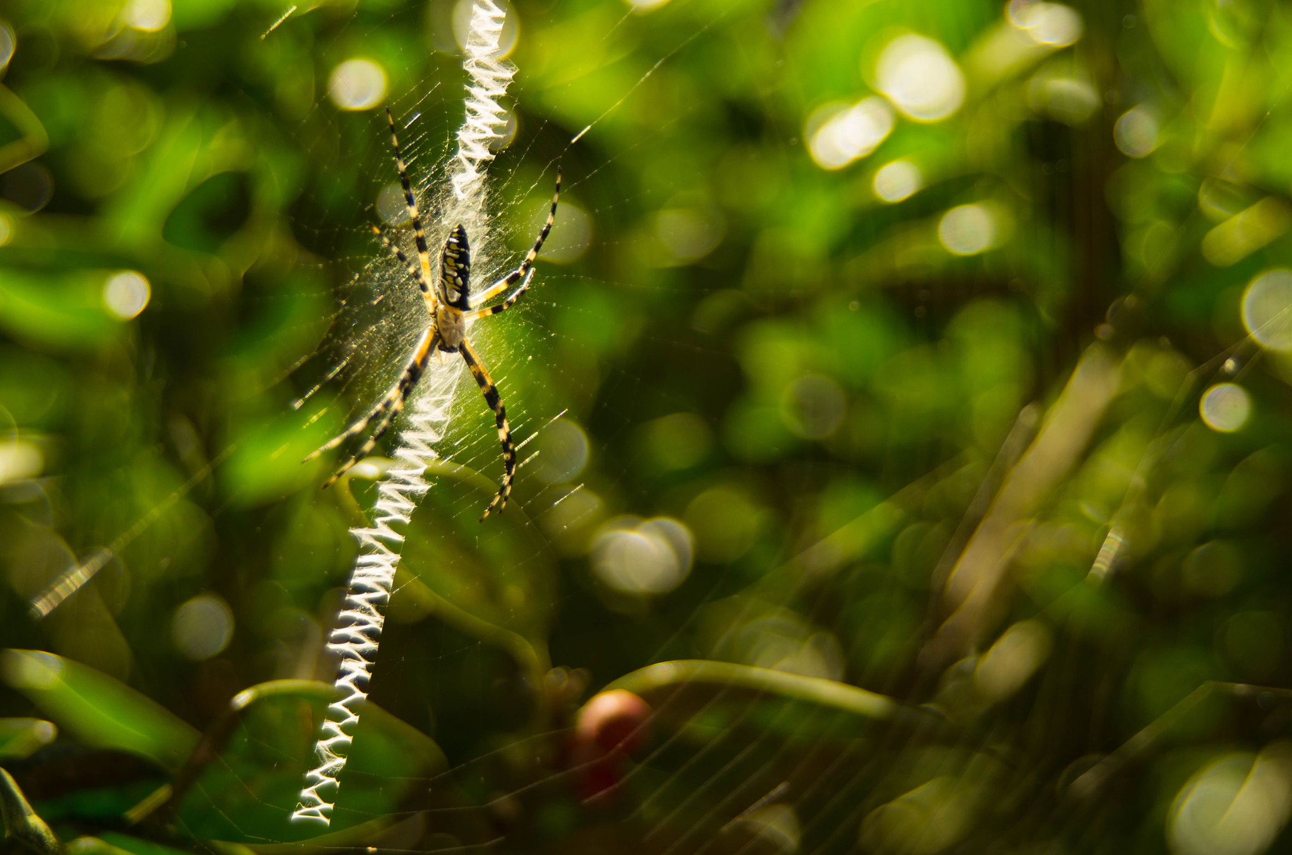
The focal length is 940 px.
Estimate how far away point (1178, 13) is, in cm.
8.4
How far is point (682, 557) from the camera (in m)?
0.10
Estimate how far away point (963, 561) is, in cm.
8.0
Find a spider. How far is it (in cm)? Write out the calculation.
Position in the image: (445, 328)
Endpoints: (387, 108), (483, 518)
Size in pixels = sqrt((483 - 387)**2 + (518 - 108)**2) = 421 px
True size ~ 5.8 cm
Distance = focal length * true size / size in pixels = 940 * 5.8 / 421 = 13.0 cm
